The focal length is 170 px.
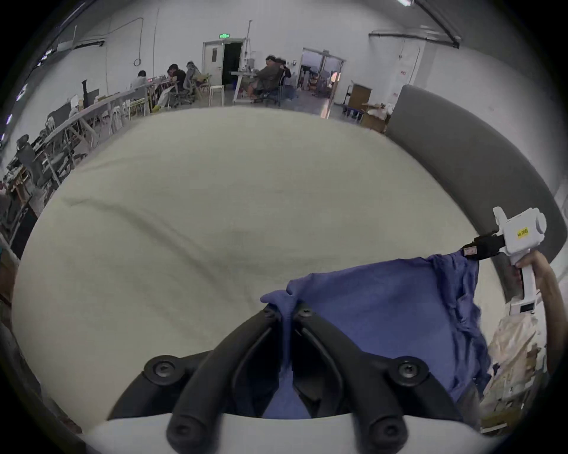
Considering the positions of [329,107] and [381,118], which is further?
[329,107]

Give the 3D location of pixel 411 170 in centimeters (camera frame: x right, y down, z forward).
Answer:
(66.2, -29.6, 68.2)

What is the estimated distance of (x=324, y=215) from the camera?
1.108 feet

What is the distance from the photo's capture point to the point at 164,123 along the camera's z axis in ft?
2.03

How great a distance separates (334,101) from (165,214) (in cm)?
776.8

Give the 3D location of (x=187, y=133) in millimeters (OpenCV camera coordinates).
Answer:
(-384, -373, 531)

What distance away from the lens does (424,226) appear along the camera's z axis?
1.278ft

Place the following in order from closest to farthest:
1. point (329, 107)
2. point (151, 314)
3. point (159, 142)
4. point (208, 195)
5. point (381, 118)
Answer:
1. point (151, 314)
2. point (208, 195)
3. point (159, 142)
4. point (381, 118)
5. point (329, 107)

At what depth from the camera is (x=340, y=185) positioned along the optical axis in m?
0.43

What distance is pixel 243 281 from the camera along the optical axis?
0.734 ft

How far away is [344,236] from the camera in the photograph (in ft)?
1.02

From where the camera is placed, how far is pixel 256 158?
0.45 metres

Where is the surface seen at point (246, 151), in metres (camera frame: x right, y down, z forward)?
(-0.114, -0.227, 0.464)

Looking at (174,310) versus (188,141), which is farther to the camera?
(188,141)

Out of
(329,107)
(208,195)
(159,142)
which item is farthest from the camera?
(329,107)

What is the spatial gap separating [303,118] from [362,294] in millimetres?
1006

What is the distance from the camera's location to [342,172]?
476 mm

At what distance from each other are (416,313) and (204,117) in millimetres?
1062

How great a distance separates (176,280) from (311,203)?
0.956ft

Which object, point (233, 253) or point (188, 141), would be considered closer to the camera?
point (233, 253)

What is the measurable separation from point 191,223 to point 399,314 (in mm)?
354

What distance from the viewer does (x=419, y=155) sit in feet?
2.68

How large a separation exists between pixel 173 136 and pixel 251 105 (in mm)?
3529
